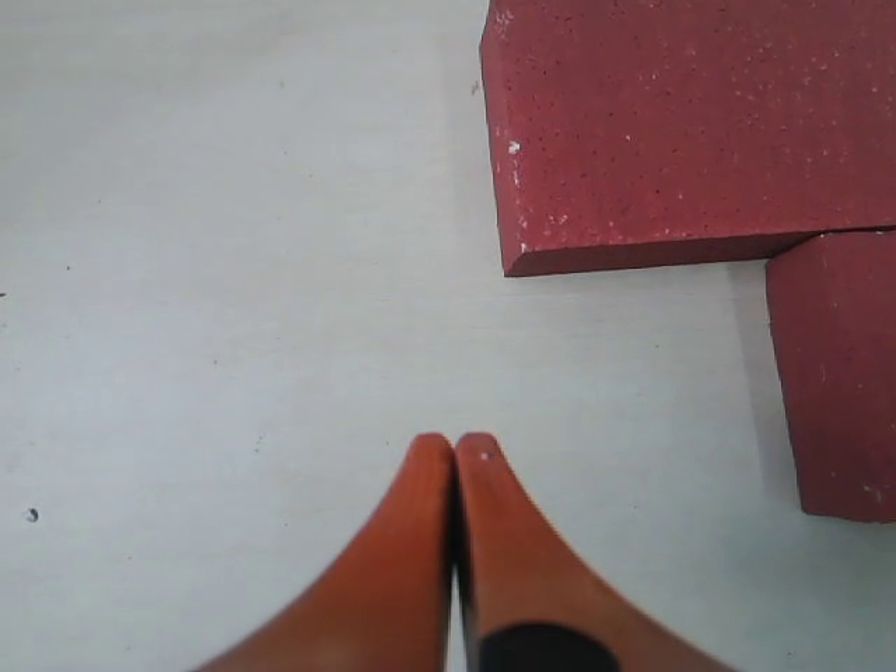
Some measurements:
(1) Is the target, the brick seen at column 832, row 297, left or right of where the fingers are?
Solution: right
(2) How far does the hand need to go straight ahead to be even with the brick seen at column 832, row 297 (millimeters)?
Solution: 169 mm forward.
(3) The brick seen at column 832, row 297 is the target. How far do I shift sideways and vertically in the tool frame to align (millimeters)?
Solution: 158 mm right and 26 mm down.
